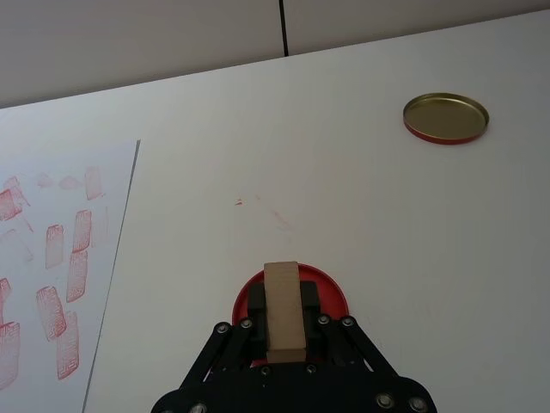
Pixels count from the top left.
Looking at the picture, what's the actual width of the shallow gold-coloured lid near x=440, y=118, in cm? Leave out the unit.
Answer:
6.6
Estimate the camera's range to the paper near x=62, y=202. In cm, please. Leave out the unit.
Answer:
27.0
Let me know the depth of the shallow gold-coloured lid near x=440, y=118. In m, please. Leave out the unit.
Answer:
0.278
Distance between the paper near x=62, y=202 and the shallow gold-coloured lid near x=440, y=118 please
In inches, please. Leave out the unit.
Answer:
12.4
